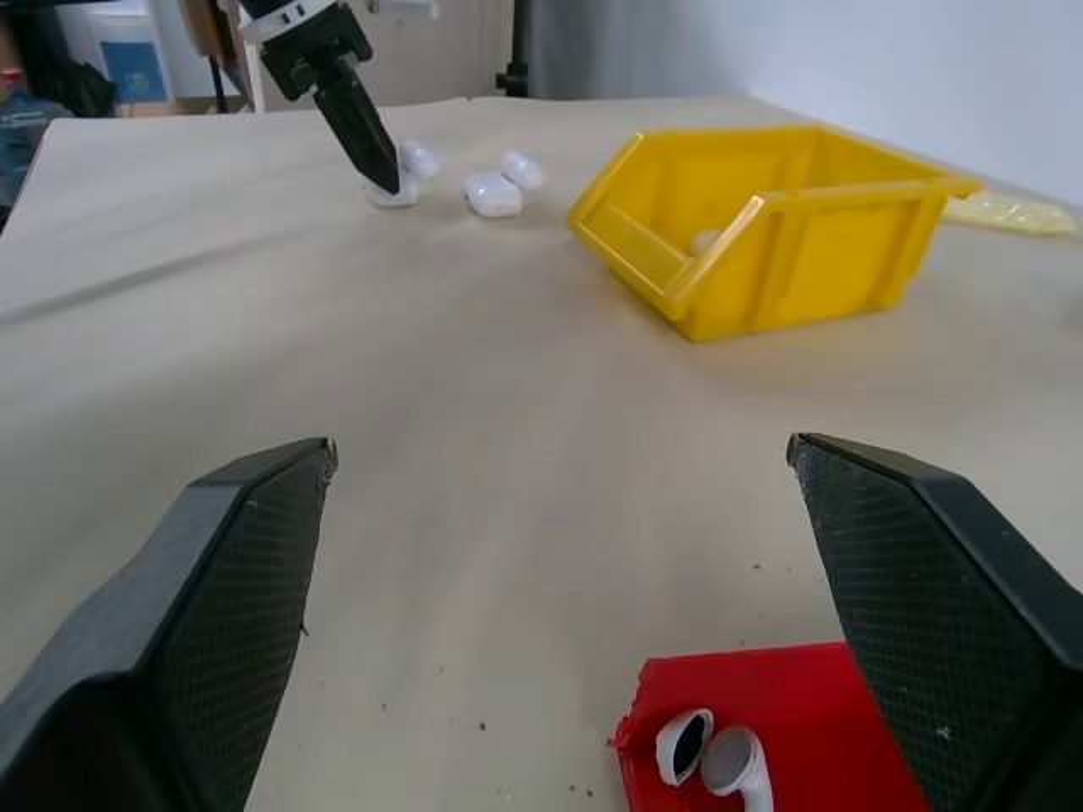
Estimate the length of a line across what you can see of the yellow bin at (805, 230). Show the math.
Physical span ≈ 19.6 cm
Endpoints: (585, 239), (935, 226)
Span in pixels = √((935 - 585)² + (239 - 226)²) = 350 px
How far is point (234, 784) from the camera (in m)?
0.067
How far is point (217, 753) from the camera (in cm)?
6.4
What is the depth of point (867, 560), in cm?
8.2
